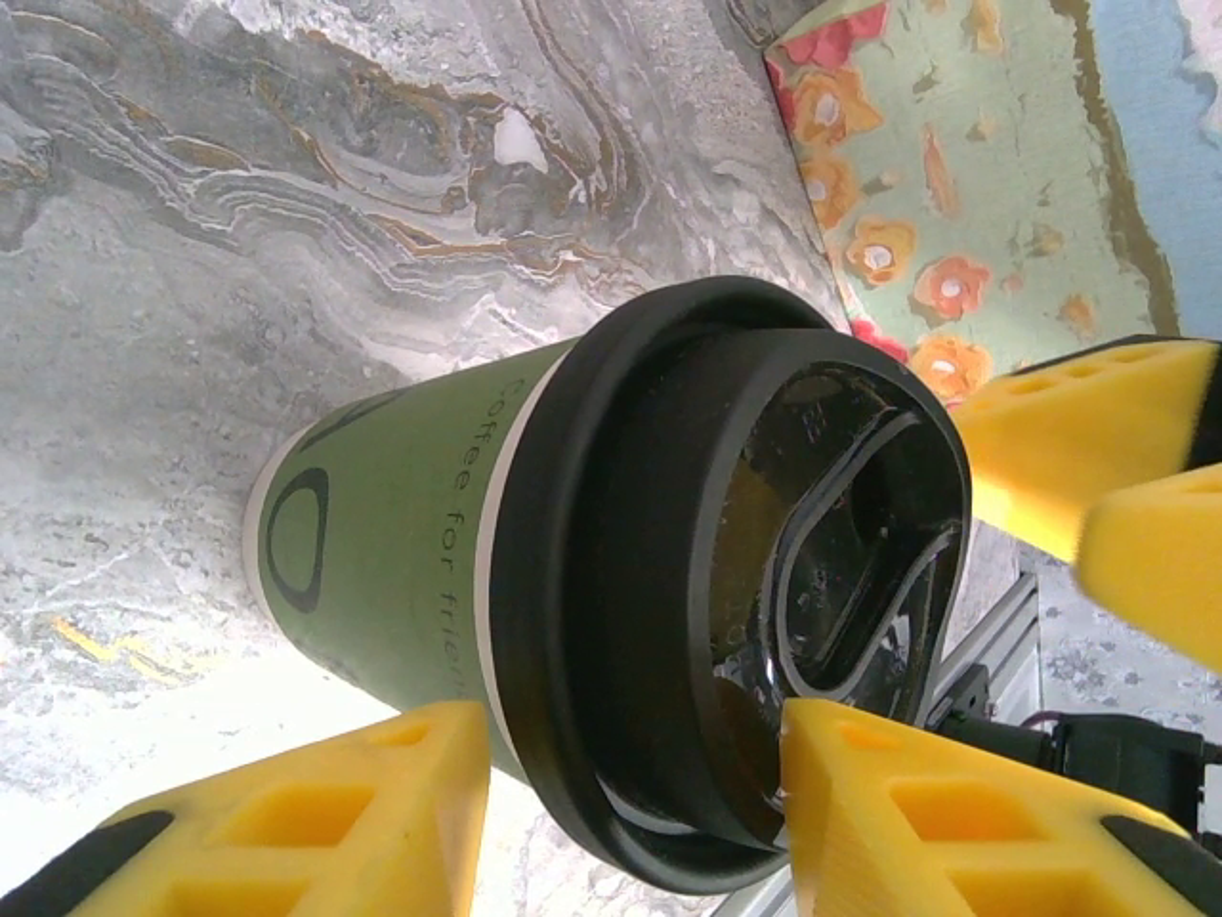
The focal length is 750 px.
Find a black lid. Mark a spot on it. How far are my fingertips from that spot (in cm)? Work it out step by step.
Where the fingertips would meet: pixel (630, 741), depth ~ 9.3 cm
Black lid: pixel (676, 482), depth ~ 8.3 cm
Ahead = object depth - fingertip depth = 8.3 - 9.3 = -1.0 cm
Right of the fingertips ~ 0.5 cm
Down from the fingertips ~ -3.3 cm
Straight-line distance = sqrt(ahead**2 + right**2 + down**2) = sqrt((-1.0)**2 + 0.5**2 + (-3.3)**2) = 3.5 cm
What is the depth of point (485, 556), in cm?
8.9
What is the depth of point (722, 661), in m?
0.090
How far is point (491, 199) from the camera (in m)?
0.218
